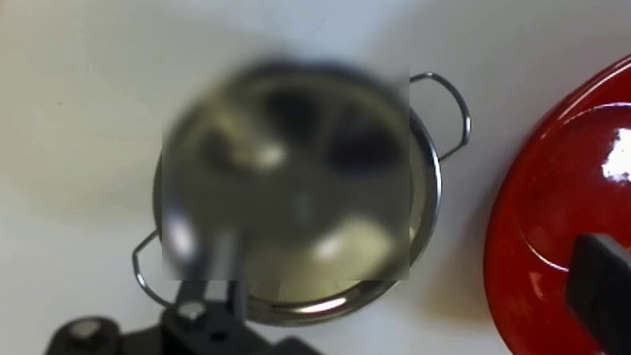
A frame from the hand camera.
Q: How far away from the viewer does the point at (467, 33) sit? Report lengths in inches. Number only.
A: 10.3
Q: What is the depth value of the point at (511, 229)? Report lengths in inches. Number only.
A: 11.1
Q: Report the depth difference of the point at (463, 344) with respect to the point at (626, 330). Report lengths in inches. Number only.
A: 6.9
Q: i need the depth for the point at (345, 27)
Report lengths in inches. Number only.
A: 10.0
